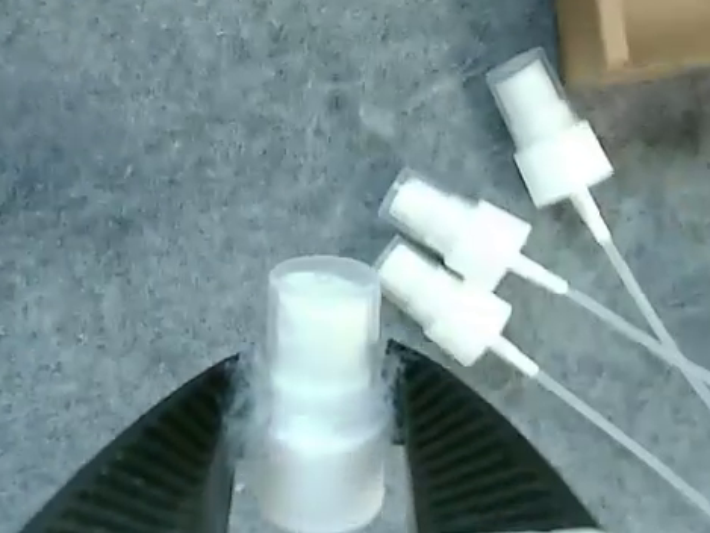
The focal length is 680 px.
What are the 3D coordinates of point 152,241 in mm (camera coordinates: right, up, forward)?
(-66, 8, 219)

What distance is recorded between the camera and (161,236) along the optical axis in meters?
0.22

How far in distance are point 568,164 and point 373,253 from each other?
6.2 cm

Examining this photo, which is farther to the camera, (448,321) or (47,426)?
(47,426)

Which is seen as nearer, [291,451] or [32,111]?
[291,451]

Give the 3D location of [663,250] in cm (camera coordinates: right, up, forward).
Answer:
(9.1, 0.5, 21.1)

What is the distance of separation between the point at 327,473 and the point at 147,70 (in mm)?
146

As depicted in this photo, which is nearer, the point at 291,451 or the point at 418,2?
the point at 291,451

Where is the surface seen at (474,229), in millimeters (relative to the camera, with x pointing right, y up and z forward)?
(34, 10, 195)

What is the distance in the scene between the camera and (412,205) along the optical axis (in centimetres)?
20.0

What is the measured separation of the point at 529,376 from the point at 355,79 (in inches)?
4.18

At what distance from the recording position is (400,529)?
0.23 metres

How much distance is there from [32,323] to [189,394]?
5.22 inches

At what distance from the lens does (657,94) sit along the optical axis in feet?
0.67

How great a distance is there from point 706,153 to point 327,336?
14.6cm

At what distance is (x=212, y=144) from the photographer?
21.3cm

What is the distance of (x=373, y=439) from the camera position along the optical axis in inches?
4.80

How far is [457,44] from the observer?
8.08 inches

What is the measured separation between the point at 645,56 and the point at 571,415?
0.11m

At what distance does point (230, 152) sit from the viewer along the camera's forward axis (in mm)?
213

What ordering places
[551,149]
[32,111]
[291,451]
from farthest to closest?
[32,111] > [551,149] > [291,451]

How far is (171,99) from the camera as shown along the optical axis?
21.2 cm

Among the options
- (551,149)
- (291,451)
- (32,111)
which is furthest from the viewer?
(32,111)
